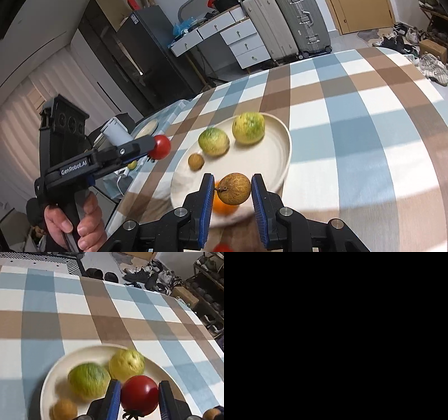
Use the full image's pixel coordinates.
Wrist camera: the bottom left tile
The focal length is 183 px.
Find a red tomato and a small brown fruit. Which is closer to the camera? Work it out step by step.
Red tomato: at (139, 394), depth ≈ 11.8 cm
Small brown fruit: at (62, 410), depth ≈ 16.4 cm
Depths: 11.8 < 16.4
Answer: red tomato
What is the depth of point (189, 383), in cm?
33.1
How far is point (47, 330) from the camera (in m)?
0.261
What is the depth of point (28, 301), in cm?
28.0
